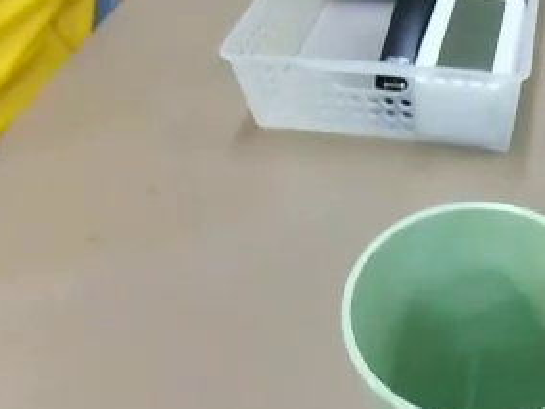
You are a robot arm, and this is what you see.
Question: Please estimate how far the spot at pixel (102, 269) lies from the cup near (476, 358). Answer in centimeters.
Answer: 28 centimeters

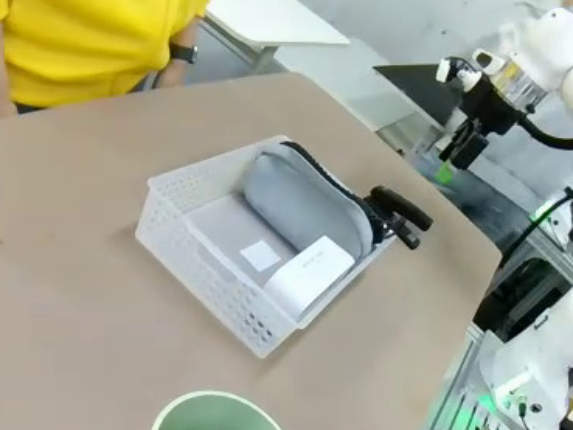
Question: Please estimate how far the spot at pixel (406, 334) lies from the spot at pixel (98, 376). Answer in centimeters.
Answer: 43 centimeters

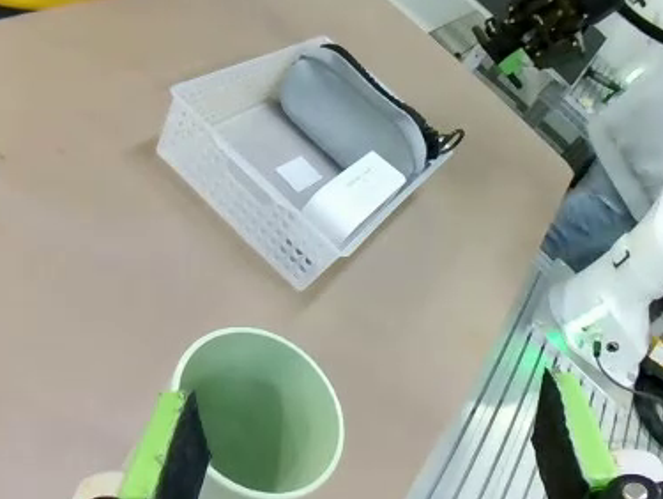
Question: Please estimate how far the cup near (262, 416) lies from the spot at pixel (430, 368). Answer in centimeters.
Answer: 29 centimeters

